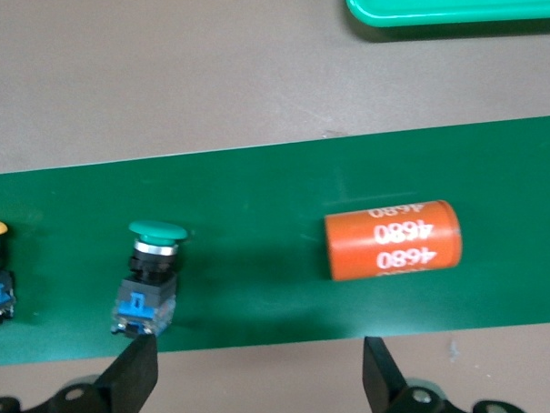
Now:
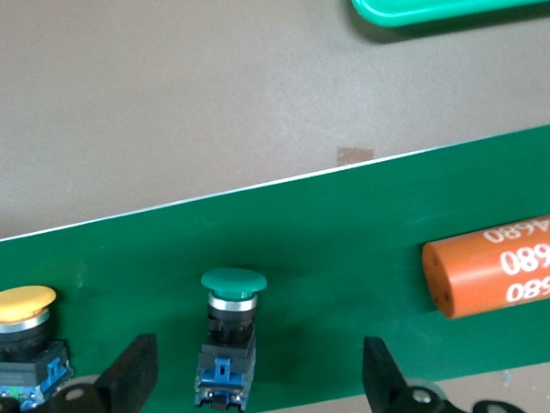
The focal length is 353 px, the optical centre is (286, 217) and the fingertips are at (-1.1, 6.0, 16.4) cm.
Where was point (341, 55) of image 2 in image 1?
[334, 49]
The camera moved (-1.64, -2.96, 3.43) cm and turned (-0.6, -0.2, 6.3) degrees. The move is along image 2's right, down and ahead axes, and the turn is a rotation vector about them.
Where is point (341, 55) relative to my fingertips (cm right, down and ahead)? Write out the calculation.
Match in image 1: (334, 49)
Lens distortion: small
Corrected for the turn = (334, 49) rotated by (0.6, 0.2, -6.3) degrees = (316, 40)
Parallax in x = 316 - 341 = -25 px
Pixels from centre = 316 - 286 = 30 px
Depth = (focal length * move right - pixels from centre * move ahead) / parallax = (353 * (-1.64) - 30 * 3.43) / (-25) = (-578.92 - 102.9) / (-25) = -681.82 / (-25) = 27.3 cm
Right of the camera = (x - centre x) * depth / focal length = (341 - 286) * 27.3 / 353 = 4.3 cm
Down from the camera = (y - centre y) * depth / focal length = (55 - 217) * 27.3 / 353 = -12.5 cm
Offset = (right, down, depth) - fingertips = (4.3, -12.5, 27.3) - (-1.1, 6.0, 16.4) = (5.4, -18.5, 10.9) cm
Between the fingers? no
